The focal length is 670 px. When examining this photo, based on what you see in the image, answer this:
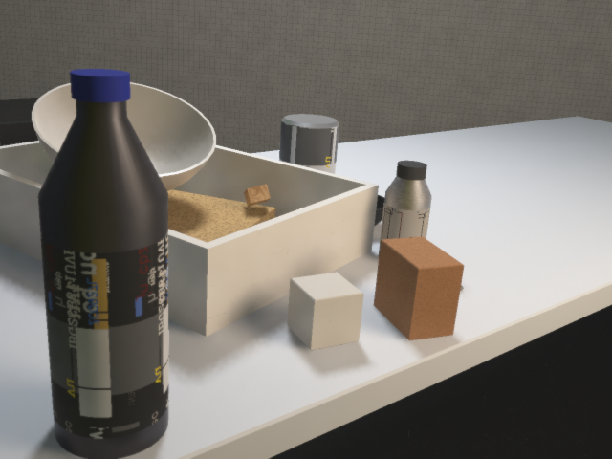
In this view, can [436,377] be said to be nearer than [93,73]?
No

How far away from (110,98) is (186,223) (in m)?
0.36

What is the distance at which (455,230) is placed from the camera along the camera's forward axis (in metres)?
0.82

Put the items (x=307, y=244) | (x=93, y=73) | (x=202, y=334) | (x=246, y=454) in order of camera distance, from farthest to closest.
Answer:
1. (x=307, y=244)
2. (x=202, y=334)
3. (x=246, y=454)
4. (x=93, y=73)

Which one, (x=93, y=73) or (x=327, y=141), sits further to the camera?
(x=327, y=141)

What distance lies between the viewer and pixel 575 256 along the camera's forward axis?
760mm

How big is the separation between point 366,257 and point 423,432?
1.07 m

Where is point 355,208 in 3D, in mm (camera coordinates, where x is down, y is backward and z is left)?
(-21, -680, -50)

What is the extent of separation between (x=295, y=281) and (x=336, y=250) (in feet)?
0.45

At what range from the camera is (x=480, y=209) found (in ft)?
2.97

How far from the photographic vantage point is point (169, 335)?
529 millimetres

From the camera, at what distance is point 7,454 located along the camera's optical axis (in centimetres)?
38.6

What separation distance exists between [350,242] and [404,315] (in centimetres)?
15.2

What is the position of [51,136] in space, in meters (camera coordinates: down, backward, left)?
(-0.098, -0.703, 0.269)

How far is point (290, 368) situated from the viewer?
495 millimetres

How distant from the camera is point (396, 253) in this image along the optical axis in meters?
0.56

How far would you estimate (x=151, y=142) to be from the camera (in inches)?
30.64
